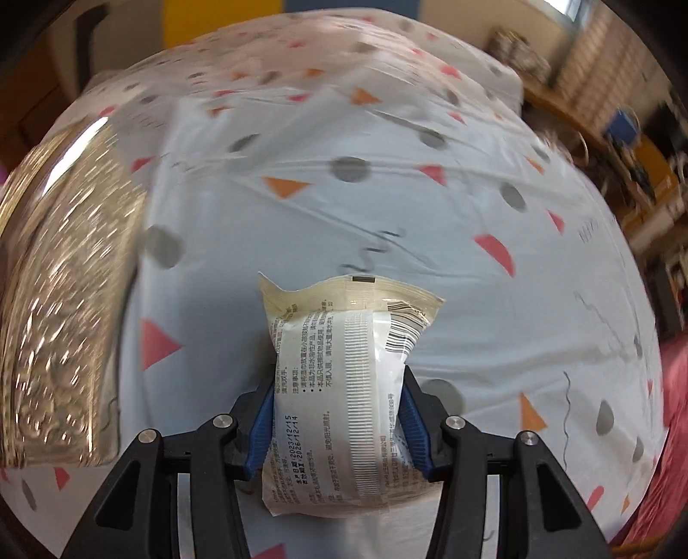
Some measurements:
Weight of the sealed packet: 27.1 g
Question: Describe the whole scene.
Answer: A black gripper with blue pads is closed around a pale, sealed packet with printed text and a barcode. The packet is over a white tablecloth patterned with grey dots, orange and red triangles and squiggles. A shiny gold textured object is on the left, and the room behind is blurry.

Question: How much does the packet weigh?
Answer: The packet weighs 27.1 g.

Question: For this image, determine the depth of the surface at column 317, row 514. Use inches. Return JSON.
Answer: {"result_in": 3.3}

Question: Guess how far the patterned tablecloth at column 430, row 215 is from the lens. Use inches. Return JSON.
Answer: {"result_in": 6.8}

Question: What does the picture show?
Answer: A gripper holds a sealed, printed packet over a table covered with a colourful patterned cloth.

Question: Is the sealed tissue packet at column 344, row 383 at less than 5.1 in from the camera? Return JSON.
Answer: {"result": true}

Question: Estimate the distance from the camera to the surface at column 153, row 400. Use inches. Return JSON.
Answer: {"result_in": 4.2}

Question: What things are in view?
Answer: Sealed packet, gripper, patterned tablecloth, shiny gold object

